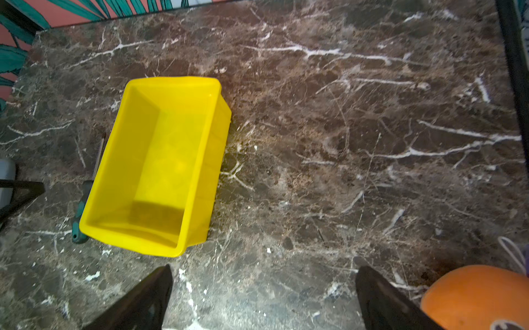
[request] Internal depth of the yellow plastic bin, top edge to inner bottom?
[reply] 7.3 centimetres
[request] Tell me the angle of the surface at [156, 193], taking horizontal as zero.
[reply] 3 degrees
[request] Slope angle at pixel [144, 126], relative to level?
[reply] 89 degrees
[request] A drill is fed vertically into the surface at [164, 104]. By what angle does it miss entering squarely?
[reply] 82 degrees
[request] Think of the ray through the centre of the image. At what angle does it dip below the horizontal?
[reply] 70 degrees
